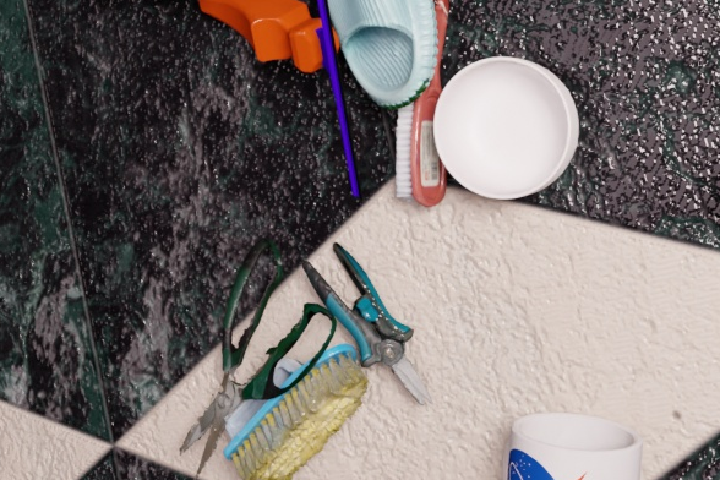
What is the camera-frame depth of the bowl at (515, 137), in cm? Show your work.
Edge pixels: (433, 125), (579, 125)
True size across the view ≈ 10.8 cm
Size in pixels = 579 - 433 = 146 px
Focal length ≈ 1120 px
Distance = focal length * true size / size in pixels = 1120 * 10.8 / 146 = 82.8 cm
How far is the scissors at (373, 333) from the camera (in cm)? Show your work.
Edge pixels: (333, 247), (424, 388)
True size across the view ≈ 13.3 cm
Size in pixels = sqrt((424 - 333)^2 + (388 - 247)^2) = 168 px
Distance = focal length * true size / size in pixels = 1120 * 13.3 / 168 = 88.7 cm
